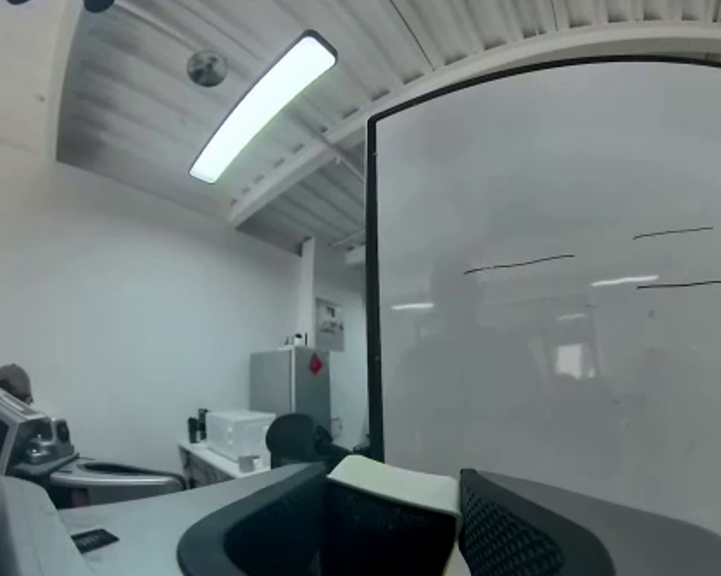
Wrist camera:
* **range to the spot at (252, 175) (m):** 2.40
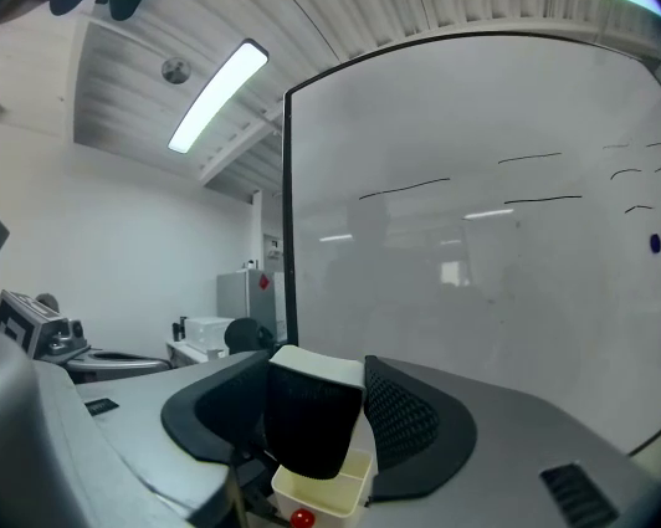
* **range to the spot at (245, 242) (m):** 2.88
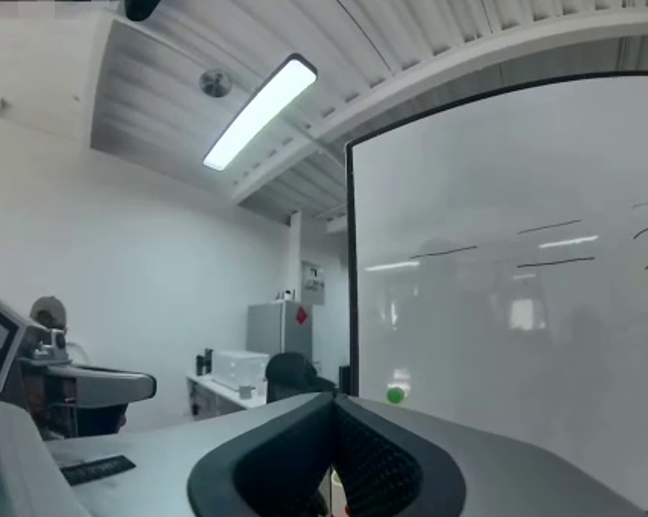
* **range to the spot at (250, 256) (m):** 3.00
